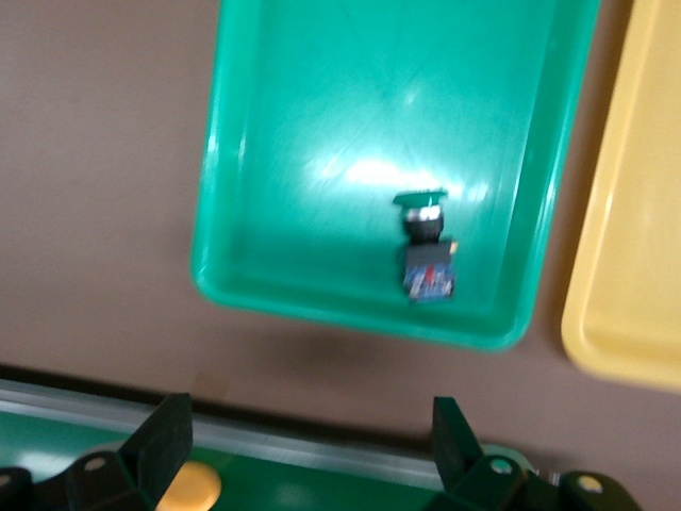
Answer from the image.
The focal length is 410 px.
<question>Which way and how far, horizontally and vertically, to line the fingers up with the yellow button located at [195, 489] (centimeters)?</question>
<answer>left 8.3 cm / down 9.9 cm</answer>
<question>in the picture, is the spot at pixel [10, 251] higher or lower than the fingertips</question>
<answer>higher</answer>
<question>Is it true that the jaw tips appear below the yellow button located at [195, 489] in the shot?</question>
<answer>no</answer>
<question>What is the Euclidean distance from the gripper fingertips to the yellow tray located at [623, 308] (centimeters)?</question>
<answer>26.6 cm</answer>
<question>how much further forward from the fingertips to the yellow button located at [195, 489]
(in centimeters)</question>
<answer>8.7 cm</answer>
